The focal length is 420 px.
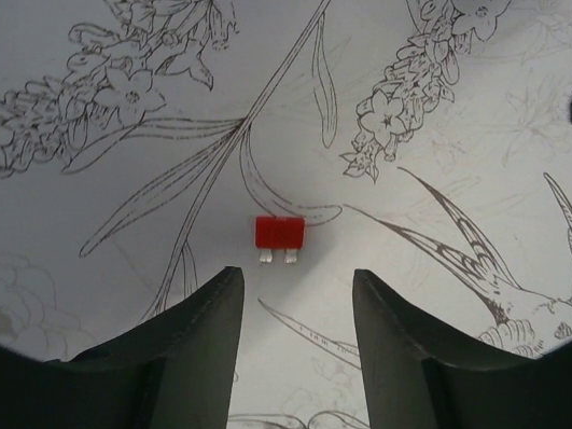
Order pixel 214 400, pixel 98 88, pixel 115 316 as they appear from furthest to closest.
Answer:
pixel 115 316 → pixel 98 88 → pixel 214 400

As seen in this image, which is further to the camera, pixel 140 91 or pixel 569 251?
pixel 569 251

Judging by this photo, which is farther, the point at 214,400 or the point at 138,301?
the point at 138,301

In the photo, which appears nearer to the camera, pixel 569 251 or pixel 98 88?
pixel 98 88

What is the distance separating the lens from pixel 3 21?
14.7 cm

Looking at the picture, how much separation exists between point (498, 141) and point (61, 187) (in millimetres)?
171

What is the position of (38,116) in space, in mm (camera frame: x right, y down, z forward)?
(-89, -35, 154)

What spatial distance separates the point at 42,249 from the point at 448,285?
6.57 inches

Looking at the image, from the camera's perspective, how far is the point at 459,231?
17.5 cm

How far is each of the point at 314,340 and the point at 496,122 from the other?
0.384ft

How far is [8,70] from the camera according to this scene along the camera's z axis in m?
0.150

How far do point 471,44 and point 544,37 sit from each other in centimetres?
2.9

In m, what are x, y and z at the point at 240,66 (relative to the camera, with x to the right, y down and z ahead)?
(-0.016, -0.054, 0.154)

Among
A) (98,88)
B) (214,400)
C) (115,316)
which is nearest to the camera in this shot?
(214,400)

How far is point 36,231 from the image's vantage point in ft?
0.538

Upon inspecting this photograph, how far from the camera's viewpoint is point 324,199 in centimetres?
16.8

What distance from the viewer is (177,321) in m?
0.094

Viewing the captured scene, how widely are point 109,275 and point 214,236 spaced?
4.5cm

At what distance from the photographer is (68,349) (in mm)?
176

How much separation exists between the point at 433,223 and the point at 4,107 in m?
0.168

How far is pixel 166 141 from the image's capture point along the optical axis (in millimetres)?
159

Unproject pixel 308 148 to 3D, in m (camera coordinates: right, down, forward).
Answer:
(0.009, -0.025, 0.163)

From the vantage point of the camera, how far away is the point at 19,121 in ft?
0.506
